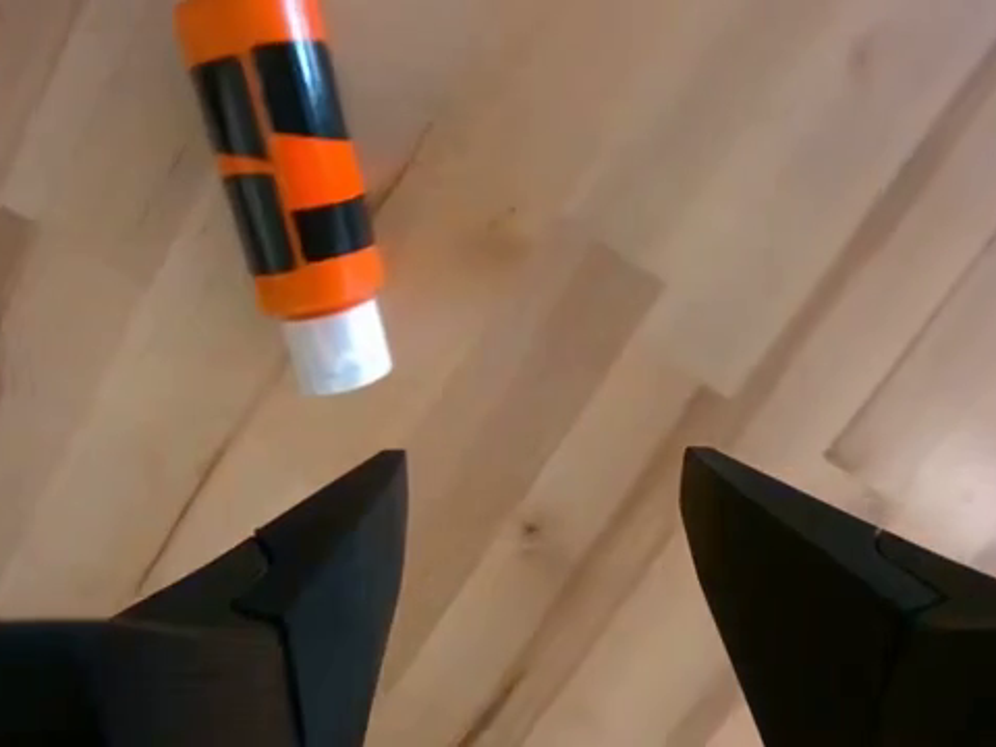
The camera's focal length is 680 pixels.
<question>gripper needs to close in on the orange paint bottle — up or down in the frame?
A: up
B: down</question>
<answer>A</answer>
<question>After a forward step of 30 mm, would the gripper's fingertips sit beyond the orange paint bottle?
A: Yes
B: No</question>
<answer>B</answer>
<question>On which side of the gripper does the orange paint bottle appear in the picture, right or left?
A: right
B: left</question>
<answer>B</answer>
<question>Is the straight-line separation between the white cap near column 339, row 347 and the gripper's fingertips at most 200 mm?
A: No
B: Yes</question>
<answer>B</answer>
